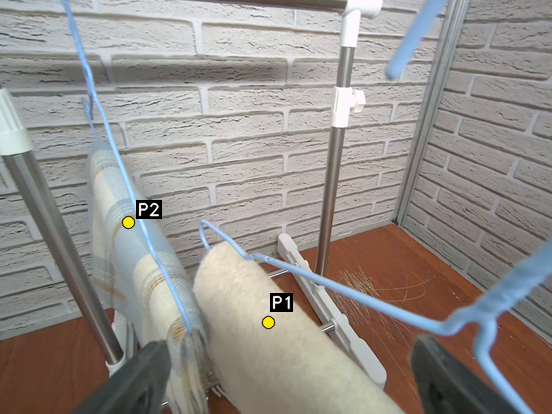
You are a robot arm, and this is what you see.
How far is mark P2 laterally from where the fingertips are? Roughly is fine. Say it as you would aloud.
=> Seven inches left
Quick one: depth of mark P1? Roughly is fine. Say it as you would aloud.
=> Eight inches
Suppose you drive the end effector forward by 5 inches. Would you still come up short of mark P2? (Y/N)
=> Y
